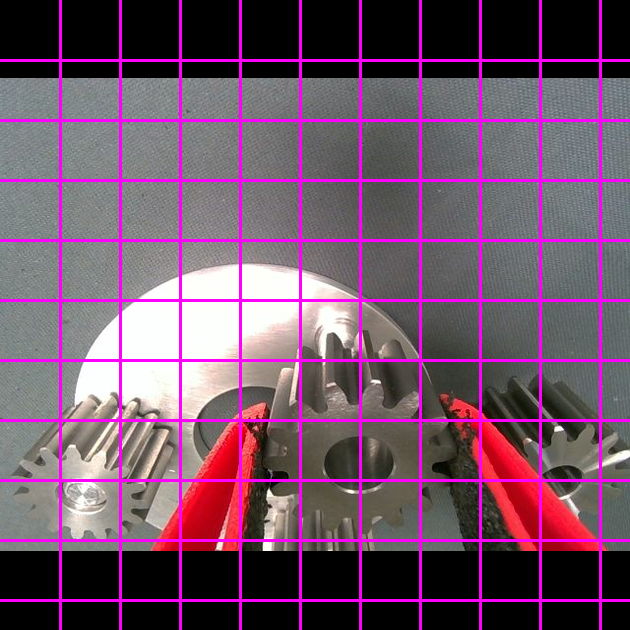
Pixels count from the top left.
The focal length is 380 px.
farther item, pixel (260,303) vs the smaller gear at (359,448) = pixel (260,303)
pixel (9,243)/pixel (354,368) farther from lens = pixel (9,243)
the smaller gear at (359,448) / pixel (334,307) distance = 5.1 cm
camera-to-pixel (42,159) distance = 11.0 cm
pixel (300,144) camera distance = 11.1 cm
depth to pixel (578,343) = 14.4 cm
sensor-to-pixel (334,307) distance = 12.7 cm
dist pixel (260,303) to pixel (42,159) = 7.6 cm
